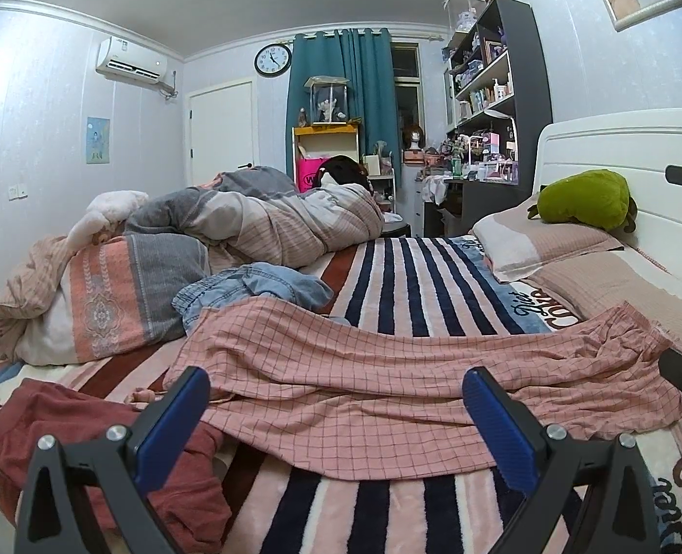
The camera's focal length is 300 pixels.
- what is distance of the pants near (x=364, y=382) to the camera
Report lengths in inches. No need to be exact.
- Roughly 15 inches.
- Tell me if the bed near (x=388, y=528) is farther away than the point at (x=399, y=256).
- No.
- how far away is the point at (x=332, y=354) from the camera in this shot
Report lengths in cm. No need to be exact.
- Around 45 centimeters.
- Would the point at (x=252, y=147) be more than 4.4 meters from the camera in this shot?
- No.
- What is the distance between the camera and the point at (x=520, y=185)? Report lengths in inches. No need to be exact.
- Roughly 53 inches.
